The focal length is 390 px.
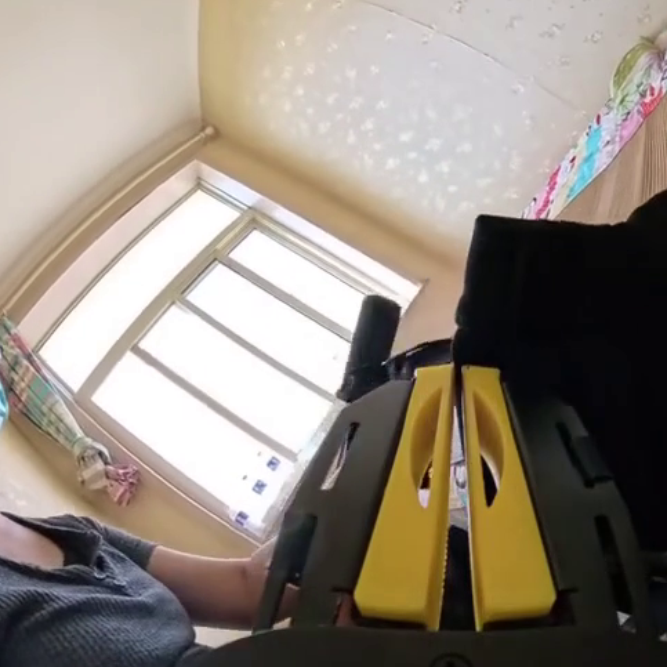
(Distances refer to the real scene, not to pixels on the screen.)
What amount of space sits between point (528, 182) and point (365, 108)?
3.037ft

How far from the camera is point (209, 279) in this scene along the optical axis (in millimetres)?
2484

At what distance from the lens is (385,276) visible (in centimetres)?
239.0

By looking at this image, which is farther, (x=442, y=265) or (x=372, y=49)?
(x=442, y=265)

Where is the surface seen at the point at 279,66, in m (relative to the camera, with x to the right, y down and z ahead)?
(-0.392, -1.485, 1.968)

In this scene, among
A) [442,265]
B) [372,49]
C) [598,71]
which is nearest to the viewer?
[598,71]

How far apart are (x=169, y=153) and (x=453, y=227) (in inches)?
82.15

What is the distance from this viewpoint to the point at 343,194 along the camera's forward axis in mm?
2463

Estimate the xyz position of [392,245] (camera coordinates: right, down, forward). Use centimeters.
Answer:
(35.6, -55.9, 240.7)

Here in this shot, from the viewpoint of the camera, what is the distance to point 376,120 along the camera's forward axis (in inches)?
74.63

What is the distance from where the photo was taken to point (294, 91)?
6.703 ft

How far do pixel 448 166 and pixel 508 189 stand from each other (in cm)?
33.7

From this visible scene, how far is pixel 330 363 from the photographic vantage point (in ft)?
7.303

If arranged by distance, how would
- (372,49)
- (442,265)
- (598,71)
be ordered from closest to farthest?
(598,71), (372,49), (442,265)

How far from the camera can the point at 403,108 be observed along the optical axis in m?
1.741

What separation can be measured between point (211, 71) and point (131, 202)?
97.3 cm

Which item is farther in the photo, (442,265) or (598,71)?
(442,265)

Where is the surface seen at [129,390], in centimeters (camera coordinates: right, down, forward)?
(-118.9, 28.7, 212.9)

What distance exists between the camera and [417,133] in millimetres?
1803

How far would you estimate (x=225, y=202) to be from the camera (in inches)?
109.68

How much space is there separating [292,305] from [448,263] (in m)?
0.996

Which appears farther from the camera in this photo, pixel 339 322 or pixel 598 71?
pixel 339 322

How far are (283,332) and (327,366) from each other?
0.341 meters
